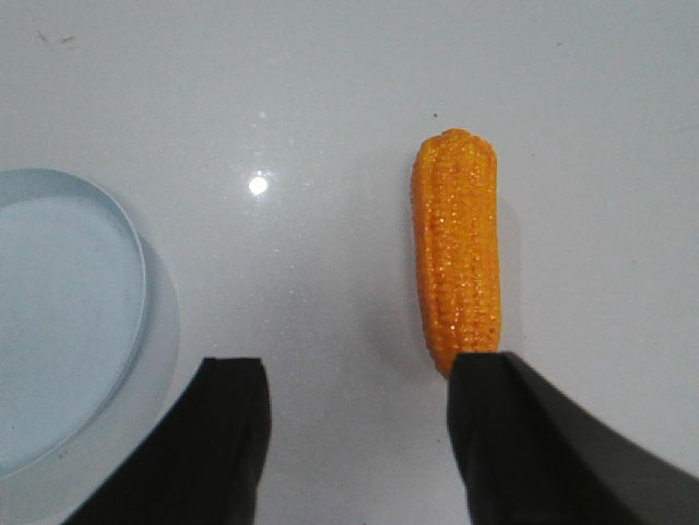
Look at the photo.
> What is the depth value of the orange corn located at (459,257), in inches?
10.3 inches.
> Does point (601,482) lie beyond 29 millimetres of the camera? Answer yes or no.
Yes.
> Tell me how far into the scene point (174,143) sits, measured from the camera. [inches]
14.0 inches.
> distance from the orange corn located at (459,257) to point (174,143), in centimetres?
20.6 centimetres.
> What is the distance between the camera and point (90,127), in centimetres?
37.0 centimetres.
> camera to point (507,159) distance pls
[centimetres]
32.3 centimetres.
